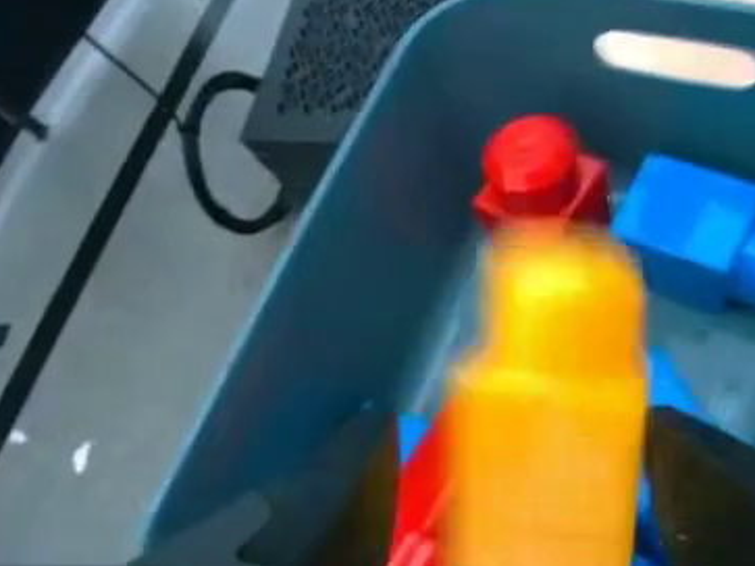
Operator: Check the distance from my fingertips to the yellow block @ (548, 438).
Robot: 10 millimeters
